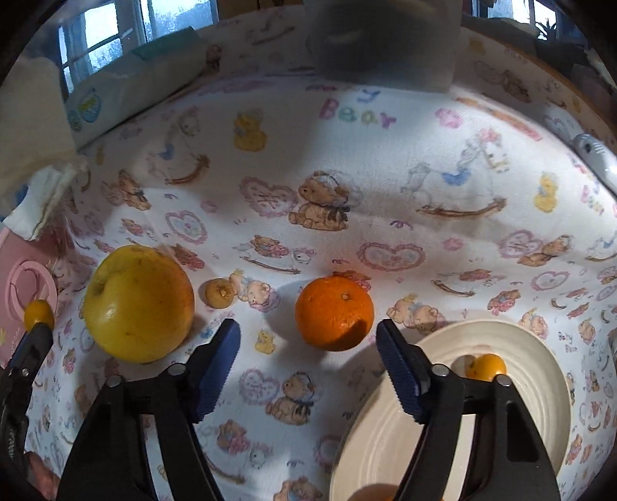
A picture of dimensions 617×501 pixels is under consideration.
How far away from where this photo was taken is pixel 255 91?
8.0 centimetres

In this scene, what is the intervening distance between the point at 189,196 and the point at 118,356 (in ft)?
0.399

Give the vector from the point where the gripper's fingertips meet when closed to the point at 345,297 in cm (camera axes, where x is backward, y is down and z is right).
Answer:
(-0.6, -1.5, 2.0)

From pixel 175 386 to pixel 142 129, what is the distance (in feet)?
0.430

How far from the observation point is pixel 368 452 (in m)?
0.101

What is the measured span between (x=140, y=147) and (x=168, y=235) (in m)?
0.075

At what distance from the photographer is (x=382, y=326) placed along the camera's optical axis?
99 mm

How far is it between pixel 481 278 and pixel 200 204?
0.584 ft

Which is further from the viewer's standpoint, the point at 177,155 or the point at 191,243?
the point at 191,243

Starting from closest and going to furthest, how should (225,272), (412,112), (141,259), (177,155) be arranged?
(412,112) < (177,155) < (141,259) < (225,272)

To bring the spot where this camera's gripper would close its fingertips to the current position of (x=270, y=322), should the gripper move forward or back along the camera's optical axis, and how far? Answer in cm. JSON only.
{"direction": "forward", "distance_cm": 4.1}

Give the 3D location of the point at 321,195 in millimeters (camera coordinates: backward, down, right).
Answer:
(-99, -27, 6)

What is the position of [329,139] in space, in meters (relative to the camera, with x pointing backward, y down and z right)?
(-0.079, -0.044, 0.008)

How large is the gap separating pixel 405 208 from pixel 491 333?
12.1 cm

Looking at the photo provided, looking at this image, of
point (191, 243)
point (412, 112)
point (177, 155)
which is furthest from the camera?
point (191, 243)

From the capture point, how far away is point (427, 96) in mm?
68

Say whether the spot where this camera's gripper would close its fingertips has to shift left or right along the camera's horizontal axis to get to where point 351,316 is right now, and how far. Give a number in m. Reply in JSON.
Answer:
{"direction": "right", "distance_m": 0.024}

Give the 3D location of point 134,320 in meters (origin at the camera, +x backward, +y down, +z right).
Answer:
(-0.110, 0.036, -0.105)

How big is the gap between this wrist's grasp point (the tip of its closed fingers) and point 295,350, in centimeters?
3.9

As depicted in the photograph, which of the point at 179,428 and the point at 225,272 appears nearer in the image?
the point at 179,428

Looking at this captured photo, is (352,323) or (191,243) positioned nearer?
(352,323)

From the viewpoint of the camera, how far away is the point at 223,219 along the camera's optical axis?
0.128 metres

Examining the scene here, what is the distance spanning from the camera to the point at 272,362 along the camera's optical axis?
0.494 feet

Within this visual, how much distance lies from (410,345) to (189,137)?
0.437ft

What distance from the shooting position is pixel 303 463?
10.5 centimetres

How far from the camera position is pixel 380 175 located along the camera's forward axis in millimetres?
83

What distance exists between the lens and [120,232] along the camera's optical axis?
0.548 feet
